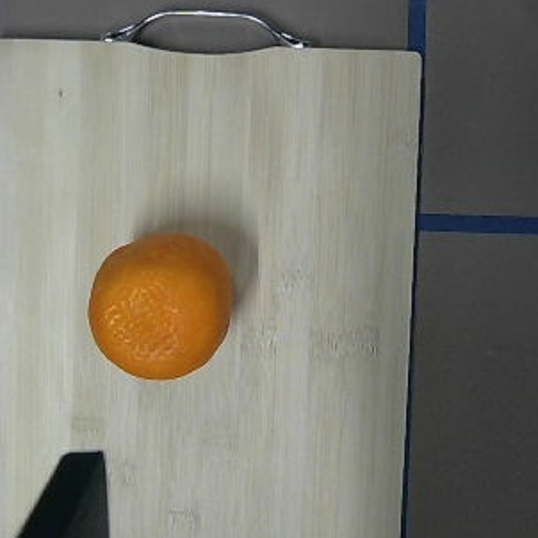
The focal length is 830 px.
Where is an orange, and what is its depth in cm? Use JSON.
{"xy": [163, 287], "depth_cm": 39.5}
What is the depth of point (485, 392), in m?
0.467
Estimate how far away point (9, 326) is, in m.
0.471
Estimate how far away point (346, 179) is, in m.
0.452
